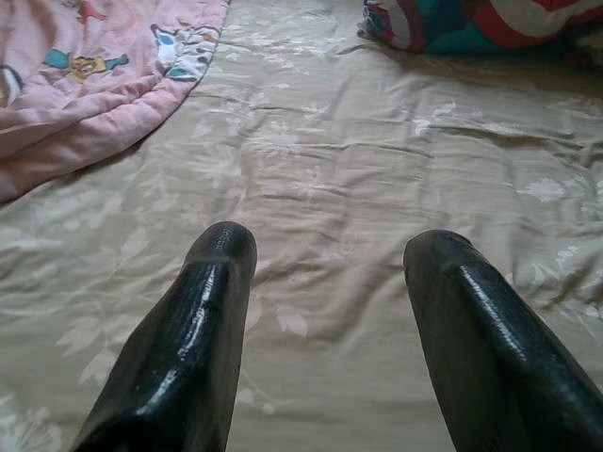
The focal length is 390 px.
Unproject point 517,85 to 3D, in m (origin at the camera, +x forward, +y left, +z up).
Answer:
(0.806, -0.466, 0.300)

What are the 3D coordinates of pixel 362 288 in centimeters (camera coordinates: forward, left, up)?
(42.0, -6.7, -7.2)

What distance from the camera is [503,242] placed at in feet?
1.618

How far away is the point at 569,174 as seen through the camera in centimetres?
62.5

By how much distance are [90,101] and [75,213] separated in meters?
0.167

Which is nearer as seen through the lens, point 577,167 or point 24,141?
point 24,141

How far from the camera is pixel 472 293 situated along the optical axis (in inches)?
2.69

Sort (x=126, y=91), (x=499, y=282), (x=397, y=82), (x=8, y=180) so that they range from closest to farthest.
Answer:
(x=499, y=282), (x=8, y=180), (x=126, y=91), (x=397, y=82)

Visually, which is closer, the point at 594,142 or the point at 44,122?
the point at 44,122

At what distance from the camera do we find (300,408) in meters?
0.329

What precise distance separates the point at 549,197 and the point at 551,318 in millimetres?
240

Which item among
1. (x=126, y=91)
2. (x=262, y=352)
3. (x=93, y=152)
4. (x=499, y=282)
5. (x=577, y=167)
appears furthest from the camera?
(x=577, y=167)

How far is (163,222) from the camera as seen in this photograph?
448mm

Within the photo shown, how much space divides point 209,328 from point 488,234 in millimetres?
513

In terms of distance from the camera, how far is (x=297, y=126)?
0.619m

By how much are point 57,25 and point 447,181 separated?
0.724 meters

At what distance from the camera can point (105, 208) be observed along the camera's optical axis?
1.480 ft

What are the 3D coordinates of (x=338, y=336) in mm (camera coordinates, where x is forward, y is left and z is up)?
(379, -37, -113)

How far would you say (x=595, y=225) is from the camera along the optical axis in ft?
1.771

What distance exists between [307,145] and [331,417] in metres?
0.393

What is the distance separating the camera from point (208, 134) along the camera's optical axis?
1.885 ft

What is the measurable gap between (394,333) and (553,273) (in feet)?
0.774

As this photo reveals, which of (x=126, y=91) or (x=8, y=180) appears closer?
(x=8, y=180)
